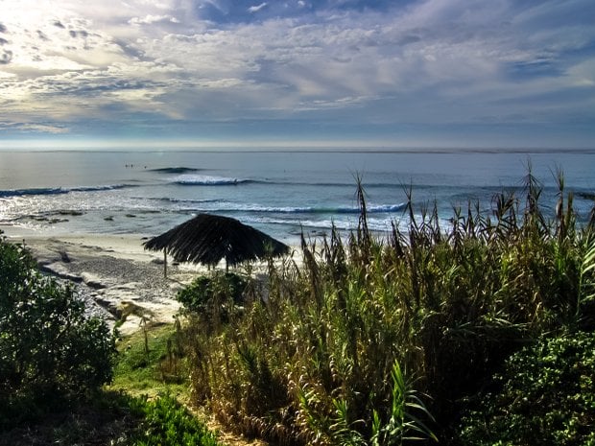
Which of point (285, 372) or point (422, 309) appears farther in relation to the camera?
point (285, 372)

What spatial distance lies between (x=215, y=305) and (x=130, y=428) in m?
1.59

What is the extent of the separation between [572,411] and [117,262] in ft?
47.6

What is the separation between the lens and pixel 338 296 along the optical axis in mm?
3777

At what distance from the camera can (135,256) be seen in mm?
16732

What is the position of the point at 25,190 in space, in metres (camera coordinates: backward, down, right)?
(-41.43, -2.94, -24.55)

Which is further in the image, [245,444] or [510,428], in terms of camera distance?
[245,444]

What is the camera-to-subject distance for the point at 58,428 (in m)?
4.02

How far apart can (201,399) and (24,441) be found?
1695mm

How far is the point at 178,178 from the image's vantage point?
60.3m

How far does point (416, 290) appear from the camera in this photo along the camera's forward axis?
11.6 feet

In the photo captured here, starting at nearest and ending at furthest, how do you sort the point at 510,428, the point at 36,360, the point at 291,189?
the point at 510,428 → the point at 36,360 → the point at 291,189

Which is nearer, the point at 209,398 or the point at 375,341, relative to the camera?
the point at 375,341

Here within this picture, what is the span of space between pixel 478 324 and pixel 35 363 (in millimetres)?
4143

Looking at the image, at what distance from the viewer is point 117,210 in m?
31.9

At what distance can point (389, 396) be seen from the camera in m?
3.19

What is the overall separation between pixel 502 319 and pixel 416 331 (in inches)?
26.0

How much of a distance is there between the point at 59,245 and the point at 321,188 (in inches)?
1243

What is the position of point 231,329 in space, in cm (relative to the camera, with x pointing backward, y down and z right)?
(-493, 114, -71)

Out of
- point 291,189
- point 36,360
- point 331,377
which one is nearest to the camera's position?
point 331,377

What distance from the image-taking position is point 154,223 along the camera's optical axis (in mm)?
26565

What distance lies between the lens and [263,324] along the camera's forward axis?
4770mm

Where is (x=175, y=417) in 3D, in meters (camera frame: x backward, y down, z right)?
(-4.26, 1.81, -1.14)
